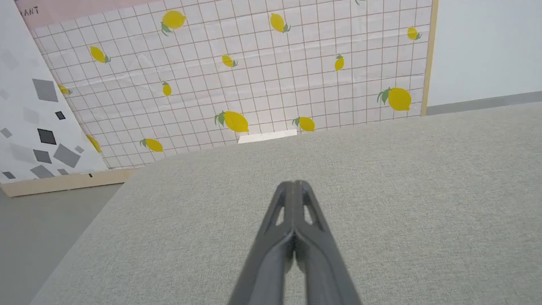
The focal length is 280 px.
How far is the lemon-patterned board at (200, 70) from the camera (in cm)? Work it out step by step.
True size ~ 126.1 cm
Endpoints: (63, 95), (429, 31)
Apparent size = sqrt((429 - 63)**2 + (95 - 31)**2) = 372 px
Depth = focal length * true size / apparent size = 280 * 126.1 / 372 = 94.9 cm
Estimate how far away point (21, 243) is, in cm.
97.0
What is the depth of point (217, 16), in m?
0.83
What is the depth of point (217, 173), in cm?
42.9
